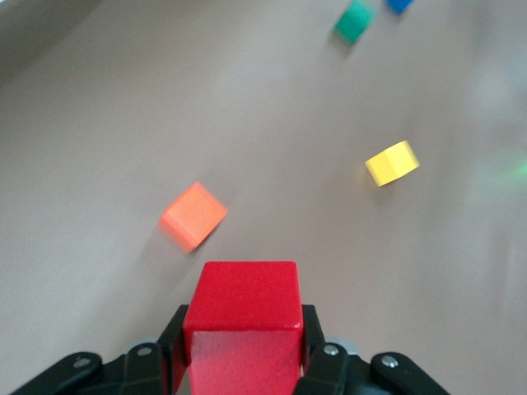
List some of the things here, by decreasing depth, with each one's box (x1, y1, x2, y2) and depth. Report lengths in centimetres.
green cube: [333, 0, 375, 45], 57.4 cm
yellow cube: [366, 141, 419, 187], 51.5 cm
orange cube: [158, 182, 227, 253], 33.7 cm

